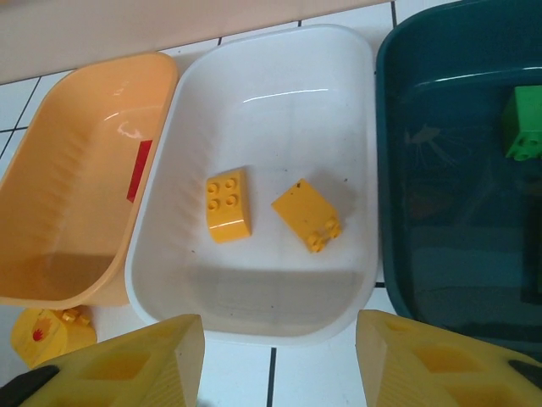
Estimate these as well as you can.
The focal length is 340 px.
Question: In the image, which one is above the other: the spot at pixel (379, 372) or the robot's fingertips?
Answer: the robot's fingertips

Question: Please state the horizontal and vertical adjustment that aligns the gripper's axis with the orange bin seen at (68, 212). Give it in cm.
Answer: 21.7 cm to the left, 8.9 cm down

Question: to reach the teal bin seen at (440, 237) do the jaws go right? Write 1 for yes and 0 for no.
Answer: 1

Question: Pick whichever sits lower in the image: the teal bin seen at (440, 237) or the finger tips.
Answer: the finger tips

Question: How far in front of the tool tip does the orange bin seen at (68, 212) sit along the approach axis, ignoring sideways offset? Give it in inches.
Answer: about 9.5 in

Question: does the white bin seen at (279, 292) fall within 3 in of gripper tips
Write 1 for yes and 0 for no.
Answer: 0

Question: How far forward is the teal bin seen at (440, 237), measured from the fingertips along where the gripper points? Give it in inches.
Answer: about 5.1 in

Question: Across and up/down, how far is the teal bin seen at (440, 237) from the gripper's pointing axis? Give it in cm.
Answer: 11.6 cm to the right, 5.0 cm down

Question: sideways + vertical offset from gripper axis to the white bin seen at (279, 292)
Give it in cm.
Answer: 0.4 cm to the right, 9.7 cm down

